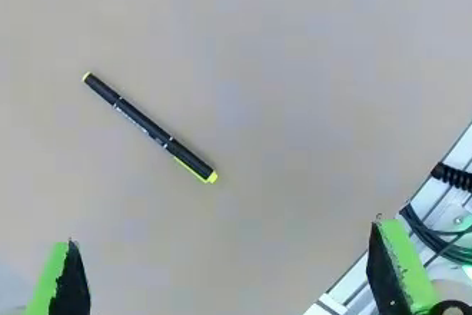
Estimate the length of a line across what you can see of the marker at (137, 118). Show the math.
Physical size ≈ 13.3 cm
Opposite edges: (85, 77), (215, 180)
Size in pixels = √((215 - 85)² + (180 - 77)²) = 166 px
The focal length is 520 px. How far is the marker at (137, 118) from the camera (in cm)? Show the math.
Distance from the camera = focal length · physical size / size in pixels = 520 · 13.3 / 166 = 41.7 cm
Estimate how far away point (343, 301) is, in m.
0.56
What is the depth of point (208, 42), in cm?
40.2
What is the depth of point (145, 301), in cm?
43.6
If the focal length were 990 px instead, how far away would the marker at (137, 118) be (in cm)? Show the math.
Distance from the camera = focal length · physical size / size in pixels = 990 · 13.3 / 166 = 79.3 cm
